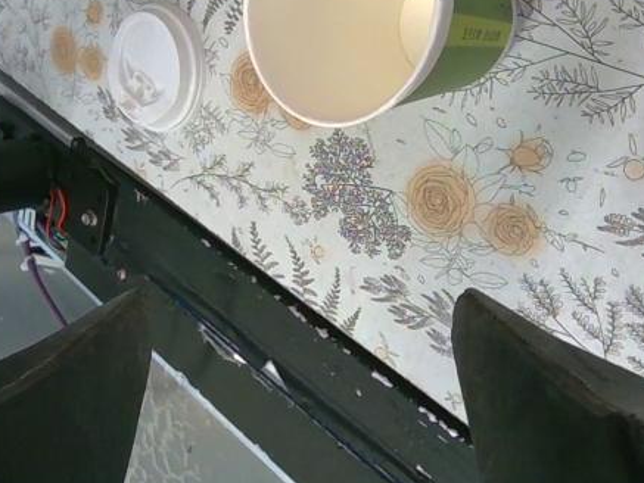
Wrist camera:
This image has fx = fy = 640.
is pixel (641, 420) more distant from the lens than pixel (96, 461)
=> No.
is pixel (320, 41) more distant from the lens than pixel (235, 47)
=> No.
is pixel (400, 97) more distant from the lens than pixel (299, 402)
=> No.
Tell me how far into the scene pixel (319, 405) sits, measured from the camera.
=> 17.0 inches from the camera.
